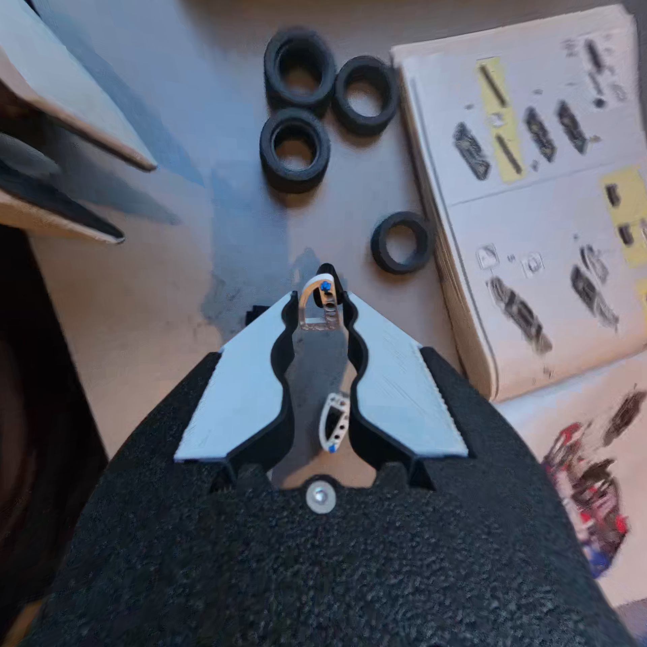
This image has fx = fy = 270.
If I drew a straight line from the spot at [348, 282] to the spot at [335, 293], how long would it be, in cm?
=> Around 5.8 centimeters.
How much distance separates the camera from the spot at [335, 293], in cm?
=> The spot at [335, 293] sits about 14.3 centimeters away.
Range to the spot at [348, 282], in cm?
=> I'd say 19.9 centimeters.
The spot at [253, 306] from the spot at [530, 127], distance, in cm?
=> My estimate is 23.5 centimeters.
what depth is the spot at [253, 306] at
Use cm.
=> 18.4 centimeters, roughly.
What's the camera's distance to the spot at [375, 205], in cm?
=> Estimated at 19.6 centimeters.
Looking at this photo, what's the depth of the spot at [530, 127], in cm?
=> Depth: 19.5 centimeters.
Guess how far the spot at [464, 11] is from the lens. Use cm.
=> The spot at [464, 11] sits about 19.1 centimeters away.
